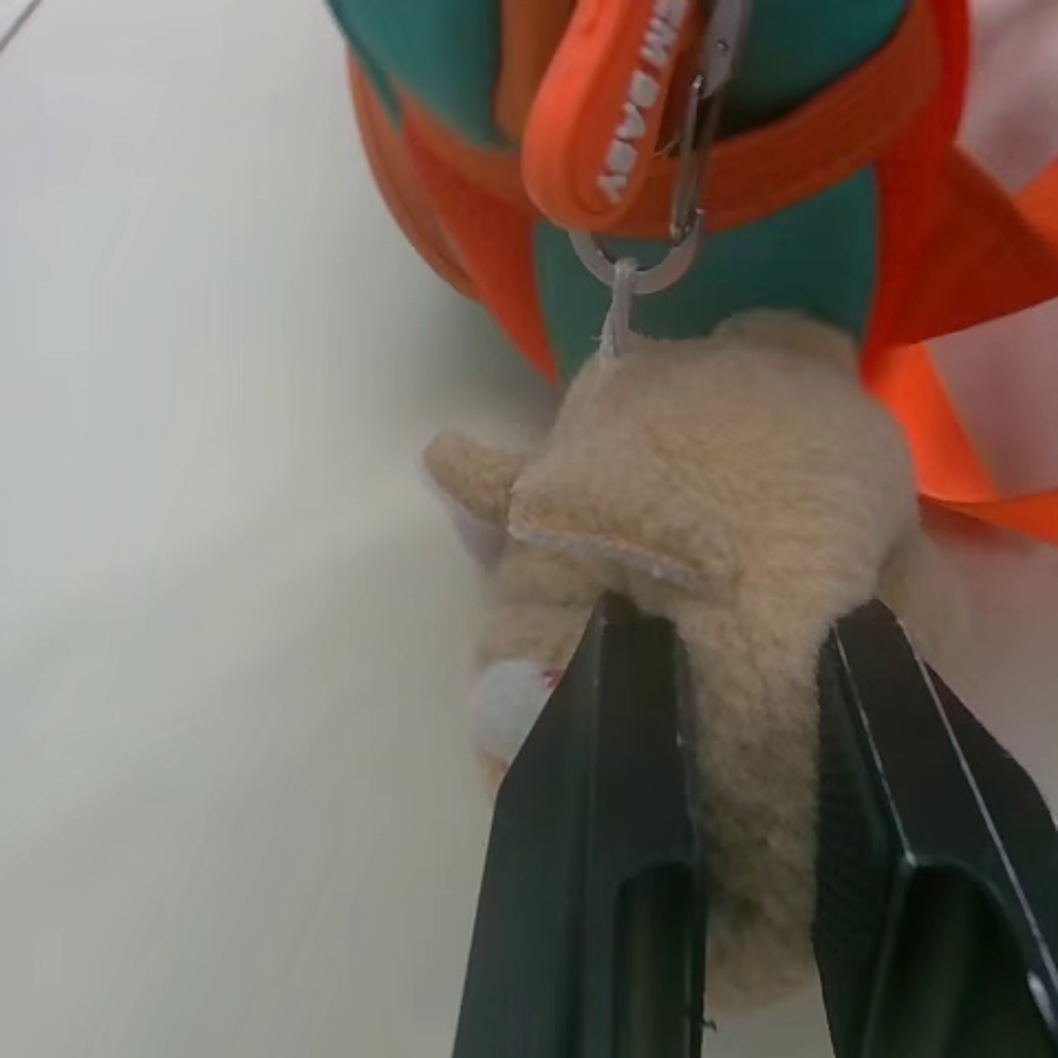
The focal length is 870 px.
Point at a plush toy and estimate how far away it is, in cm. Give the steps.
Position in the image: (715, 505)
Endpoints: (652, 340), (777, 998)
Span in pixels = sqrt((777 - 652)^2 + (998 - 340)^2) = 670 px
Actual span: about 6.8 cm
Depth = focal length * actual span / span in pixels = 870 * 6.8 / 670 = 8.8 cm
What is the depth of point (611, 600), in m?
0.083
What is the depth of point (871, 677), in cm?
7.1
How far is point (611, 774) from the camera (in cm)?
6.3
